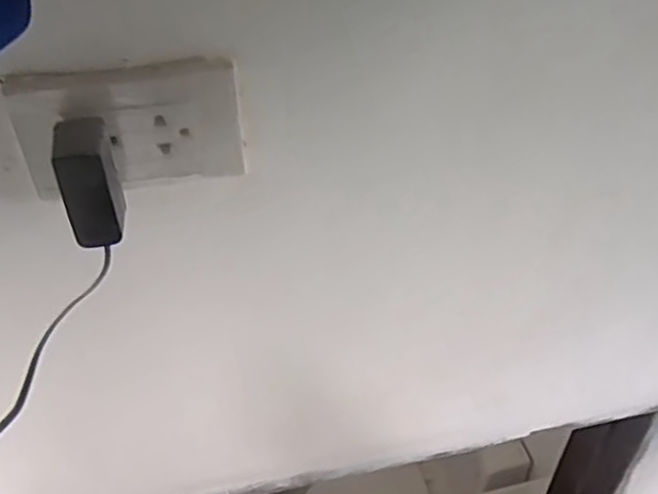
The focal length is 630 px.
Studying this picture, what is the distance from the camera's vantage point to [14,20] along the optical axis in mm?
221

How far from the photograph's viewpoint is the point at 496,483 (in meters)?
2.291

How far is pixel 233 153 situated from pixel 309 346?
346mm

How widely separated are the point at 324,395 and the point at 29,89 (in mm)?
447

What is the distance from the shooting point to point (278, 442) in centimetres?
64.7

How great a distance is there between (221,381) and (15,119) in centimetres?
36.7

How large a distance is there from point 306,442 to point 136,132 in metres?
0.415

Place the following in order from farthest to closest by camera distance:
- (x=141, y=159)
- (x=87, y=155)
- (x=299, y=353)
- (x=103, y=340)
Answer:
(x=299, y=353), (x=103, y=340), (x=141, y=159), (x=87, y=155)

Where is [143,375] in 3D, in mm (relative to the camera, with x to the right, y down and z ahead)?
(-177, 122, 600)

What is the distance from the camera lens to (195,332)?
623mm

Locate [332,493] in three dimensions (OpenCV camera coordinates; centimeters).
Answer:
(1.4, 93.8, 239.7)

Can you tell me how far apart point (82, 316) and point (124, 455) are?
0.460ft

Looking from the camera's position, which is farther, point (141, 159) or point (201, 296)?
point (201, 296)

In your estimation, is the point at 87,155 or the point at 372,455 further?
the point at 372,455

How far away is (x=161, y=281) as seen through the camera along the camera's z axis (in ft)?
1.992

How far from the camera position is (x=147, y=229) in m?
0.596

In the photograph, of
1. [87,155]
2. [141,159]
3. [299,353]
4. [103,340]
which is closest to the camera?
[87,155]

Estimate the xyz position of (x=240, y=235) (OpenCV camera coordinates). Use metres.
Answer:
(-0.091, -0.011, 0.646)

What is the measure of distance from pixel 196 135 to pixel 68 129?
69 mm

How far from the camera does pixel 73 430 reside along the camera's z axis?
22.47 inches

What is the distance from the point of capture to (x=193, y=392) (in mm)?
621

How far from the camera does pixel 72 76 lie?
0.330 metres

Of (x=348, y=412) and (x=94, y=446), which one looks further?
(x=348, y=412)
